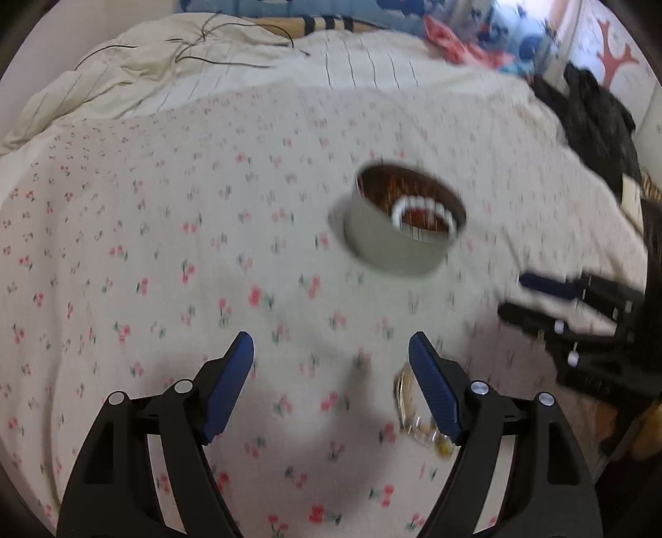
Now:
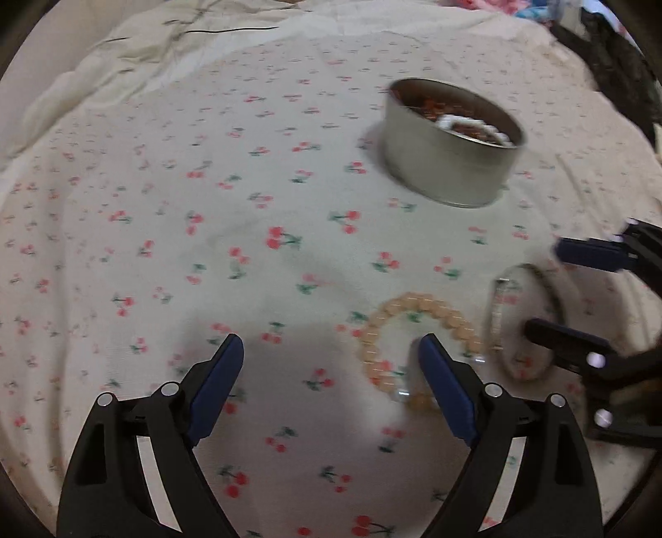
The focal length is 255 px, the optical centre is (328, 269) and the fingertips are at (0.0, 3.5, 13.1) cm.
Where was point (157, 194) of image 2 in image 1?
[153, 239]
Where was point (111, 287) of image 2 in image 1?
[107, 315]
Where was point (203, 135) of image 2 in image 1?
[195, 187]
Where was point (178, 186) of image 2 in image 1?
[172, 236]
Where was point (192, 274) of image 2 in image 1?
[184, 316]
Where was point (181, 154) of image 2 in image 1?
[175, 202]
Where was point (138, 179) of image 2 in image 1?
[134, 216]
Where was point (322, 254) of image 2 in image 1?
[290, 312]
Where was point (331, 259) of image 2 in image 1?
[297, 317]
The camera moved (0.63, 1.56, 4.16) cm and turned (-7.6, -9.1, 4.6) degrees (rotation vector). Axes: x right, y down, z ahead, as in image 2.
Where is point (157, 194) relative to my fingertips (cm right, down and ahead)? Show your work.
Match in image 1: (153, 239)
Lens distortion: significant, but it mostly cancels in the depth
With the camera's turn undone = (153, 239) rotated by (7.6, 9.1, -4.6) degrees = (201, 220)
Shift in x = 201 - 157 = 44 px
Pixels from centre = 201 - 328 = -127 px
Depth = (focal length * move right - pixels from centre * move ahead) / shift = (255 * 0.63 - (-127) * 4.16) / 44 = (160.65 - (-528.32)) / 44 = 688.97 / 44 = 15.7 cm
Right of the camera ≈ -13.1 cm
Down from the camera ≈ -5.7 cm
From the fingertips = (right, down, depth) - fingertips = (-13.1, -5.7, 15.7) - (0.0, 3.5, 13.1) = (-13.1, -9.2, 2.6) cm
Between the fingers? no
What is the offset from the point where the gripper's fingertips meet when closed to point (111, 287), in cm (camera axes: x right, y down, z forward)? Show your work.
Match in image 1: (107, 315)
Lens distortion: significant, but it mostly cancels in the depth
With the camera's turn undone = (107, 315) rotated by (7.6, 9.1, -4.6) degrees = (175, 291)
Shift in x = 175 - 111 = 64 px
Pixels from centre = 175 - 328 = -153 px
Depth = (focal length * move right - pixels from centre * move ahead) / shift = (255 * 0.63 - (-153) * 4.16) / 64 = (160.65 - (-636.48)) / 64 = 797.13 / 64 = 12.5 cm
Right of the camera ≈ -14.7 cm
Down from the camera ≈ 1.2 cm
From the fingertips = (right, down, depth) - fingertips = (-14.7, 1.2, 12.5) - (0.0, 3.5, 13.1) = (-14.7, -2.3, -0.6) cm
Between the fingers? no
